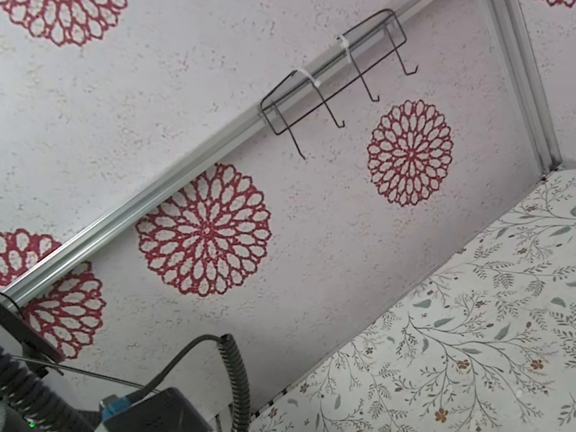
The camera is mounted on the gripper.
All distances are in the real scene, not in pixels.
Measured point to point, pixel (442, 62) and pixel (111, 75) are 52 cm apart.
From pixel (125, 162) to pixel (58, 192) it is 10 cm.
As the crow flies, pixel (121, 8) to pixel (262, 177) is 28 cm.
Pixel (121, 8) lies at roughly 61 cm from the camera.
Pixel (111, 75) has a depth from the camera of 62 cm.
Measured from the camera, the farther of pixel (125, 162) and pixel (450, 88) is pixel (450, 88).
